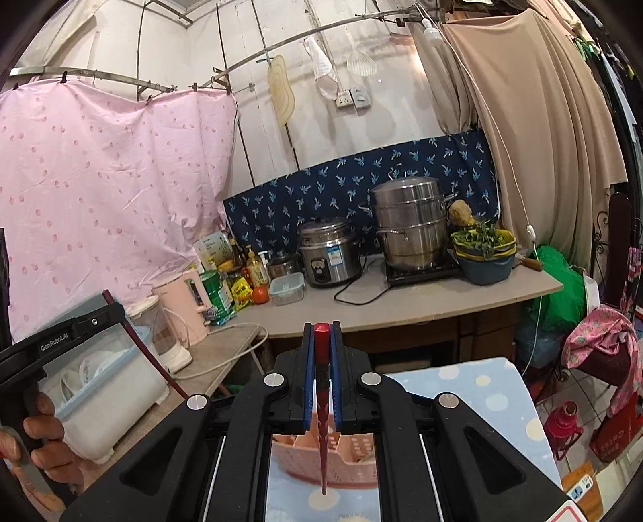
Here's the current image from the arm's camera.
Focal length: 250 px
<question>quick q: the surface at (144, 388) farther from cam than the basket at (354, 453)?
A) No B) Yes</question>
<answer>B) Yes</answer>
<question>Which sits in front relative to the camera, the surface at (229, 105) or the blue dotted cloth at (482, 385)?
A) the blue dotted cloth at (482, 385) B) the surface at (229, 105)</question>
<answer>A) the blue dotted cloth at (482, 385)</answer>
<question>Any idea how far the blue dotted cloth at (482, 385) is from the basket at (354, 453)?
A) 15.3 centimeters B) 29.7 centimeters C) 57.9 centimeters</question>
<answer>B) 29.7 centimeters</answer>
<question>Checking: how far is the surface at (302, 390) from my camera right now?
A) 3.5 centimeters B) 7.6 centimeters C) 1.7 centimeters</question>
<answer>B) 7.6 centimeters</answer>
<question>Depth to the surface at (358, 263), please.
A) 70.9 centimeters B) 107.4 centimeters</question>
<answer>B) 107.4 centimeters</answer>
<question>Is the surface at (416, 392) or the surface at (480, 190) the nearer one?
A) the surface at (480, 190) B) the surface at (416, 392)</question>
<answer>B) the surface at (416, 392)</answer>
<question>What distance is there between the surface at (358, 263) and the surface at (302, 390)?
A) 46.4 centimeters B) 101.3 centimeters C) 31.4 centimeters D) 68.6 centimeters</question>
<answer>B) 101.3 centimeters</answer>
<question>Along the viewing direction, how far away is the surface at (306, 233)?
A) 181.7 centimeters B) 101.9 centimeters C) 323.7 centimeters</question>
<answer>B) 101.9 centimeters</answer>
